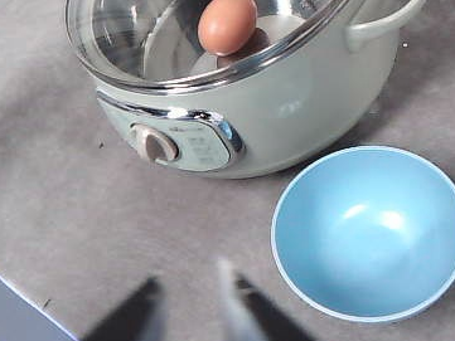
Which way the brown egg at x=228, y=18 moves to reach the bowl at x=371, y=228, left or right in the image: right.
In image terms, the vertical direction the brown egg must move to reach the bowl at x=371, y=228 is down.
